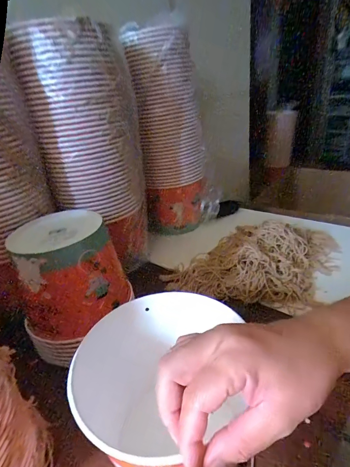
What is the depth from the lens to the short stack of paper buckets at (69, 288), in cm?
42.6
